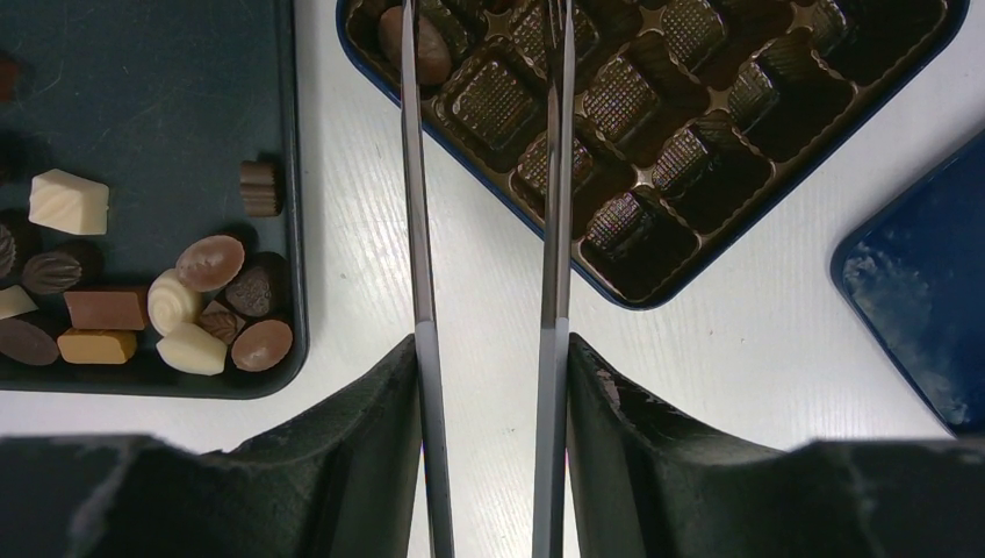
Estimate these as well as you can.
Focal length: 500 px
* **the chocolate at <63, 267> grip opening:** 2.1 cm
